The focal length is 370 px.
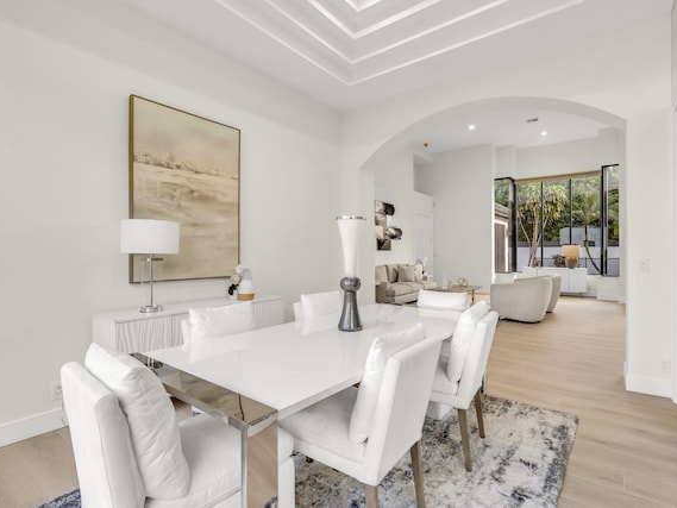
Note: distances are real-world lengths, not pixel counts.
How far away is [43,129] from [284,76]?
89.4 inches

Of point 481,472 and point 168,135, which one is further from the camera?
point 168,135

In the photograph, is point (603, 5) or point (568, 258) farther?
point (568, 258)

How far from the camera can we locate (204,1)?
9.14 ft

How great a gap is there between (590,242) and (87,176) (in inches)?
389

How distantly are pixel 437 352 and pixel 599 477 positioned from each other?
47.6 inches

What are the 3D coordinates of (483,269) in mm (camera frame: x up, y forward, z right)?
(-364, 8691, 3431)

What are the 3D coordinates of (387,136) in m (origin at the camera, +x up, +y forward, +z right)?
(1.40, 4.40, 0.58)

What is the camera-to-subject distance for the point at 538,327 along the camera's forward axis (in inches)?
210

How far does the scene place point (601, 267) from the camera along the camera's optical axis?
835cm

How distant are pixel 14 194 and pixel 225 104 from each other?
185 cm

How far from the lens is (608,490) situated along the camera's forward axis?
174 cm

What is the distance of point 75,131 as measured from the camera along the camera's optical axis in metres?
2.56

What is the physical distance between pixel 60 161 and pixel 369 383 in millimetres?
2504

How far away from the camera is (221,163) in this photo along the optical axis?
3444 mm

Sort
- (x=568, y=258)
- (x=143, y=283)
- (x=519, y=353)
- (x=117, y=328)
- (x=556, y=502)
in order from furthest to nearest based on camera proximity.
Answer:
1. (x=568, y=258)
2. (x=519, y=353)
3. (x=143, y=283)
4. (x=117, y=328)
5. (x=556, y=502)

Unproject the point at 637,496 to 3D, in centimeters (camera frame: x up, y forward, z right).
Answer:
(-113, 169, 139)

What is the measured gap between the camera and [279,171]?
404 centimetres

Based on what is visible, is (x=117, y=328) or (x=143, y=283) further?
(x=143, y=283)

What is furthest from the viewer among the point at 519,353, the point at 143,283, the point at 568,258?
the point at 568,258

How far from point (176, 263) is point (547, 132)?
8043 mm

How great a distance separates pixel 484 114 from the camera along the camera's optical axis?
6751mm

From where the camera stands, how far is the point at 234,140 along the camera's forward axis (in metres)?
3.55
